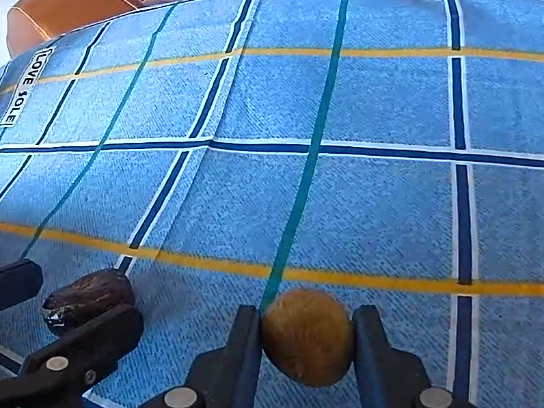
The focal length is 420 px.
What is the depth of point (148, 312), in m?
0.169
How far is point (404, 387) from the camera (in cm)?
8.2
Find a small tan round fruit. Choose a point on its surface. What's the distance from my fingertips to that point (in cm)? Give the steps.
Where the fingertips would meet: at (306, 324), depth ~ 12.9 cm
Small tan round fruit: at (307, 332), depth ~ 10.7 cm
Forward = object depth - fingertip depth = 10.7 - 12.9 = -2.2 cm
Right of the fingertips ~ 0.0 cm
Down from the fingertips ~ -0.4 cm
Distance = sqrt(forward**2 + right**2 + down**2) = sqrt((-2.2)**2 + 0.0**2 + (-0.4)**2) = 2.2 cm
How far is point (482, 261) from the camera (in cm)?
16.1
